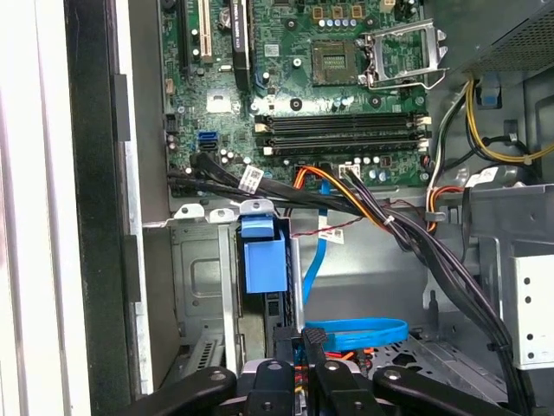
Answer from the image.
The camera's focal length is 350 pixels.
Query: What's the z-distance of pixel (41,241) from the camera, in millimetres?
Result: 322 millimetres
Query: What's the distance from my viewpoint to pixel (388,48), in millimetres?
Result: 321 millimetres
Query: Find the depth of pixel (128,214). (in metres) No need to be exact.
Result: 0.16 metres
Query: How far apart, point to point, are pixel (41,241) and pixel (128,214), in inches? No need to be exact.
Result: 9 inches
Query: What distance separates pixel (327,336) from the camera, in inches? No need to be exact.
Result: 7 inches
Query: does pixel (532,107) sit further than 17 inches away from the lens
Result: No
